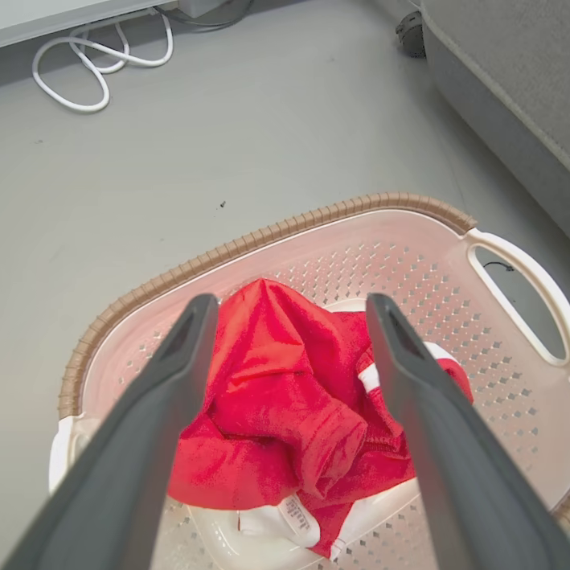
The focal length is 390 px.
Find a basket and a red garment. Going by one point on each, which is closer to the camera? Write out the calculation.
Basket: at (390, 242), depth ≈ 30.4 cm
Red garment: at (290, 432), depth ≈ 22.9 cm
Depths: 22.9 < 30.4
Answer: red garment
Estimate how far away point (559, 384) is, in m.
0.24
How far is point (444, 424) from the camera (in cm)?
6.4
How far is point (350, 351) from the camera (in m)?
0.29
